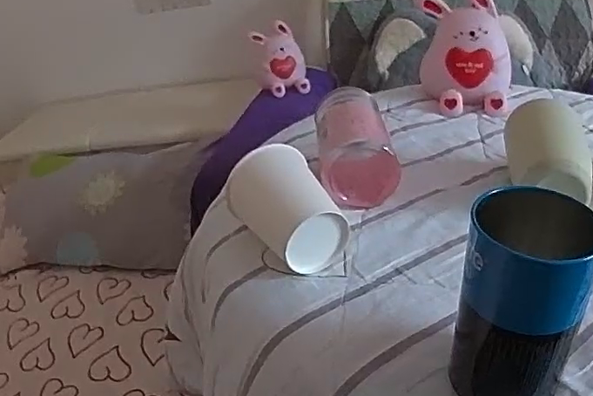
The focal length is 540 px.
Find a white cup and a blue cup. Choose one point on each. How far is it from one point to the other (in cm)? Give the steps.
White cup: pixel (276, 192), depth ≈ 37.8 cm
Blue cup: pixel (551, 240), depth ≈ 25.1 cm
Gap in the image plane ≈ 15.4 cm
Depth gap = 37.8 − 25.1 = 12.7 cm
Total distance = √(gap in the image plane² + depth gap²) = √(15.4² + 12.7²) = 20.0 cm
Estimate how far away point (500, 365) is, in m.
0.253
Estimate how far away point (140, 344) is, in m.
0.962
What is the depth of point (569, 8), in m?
1.099
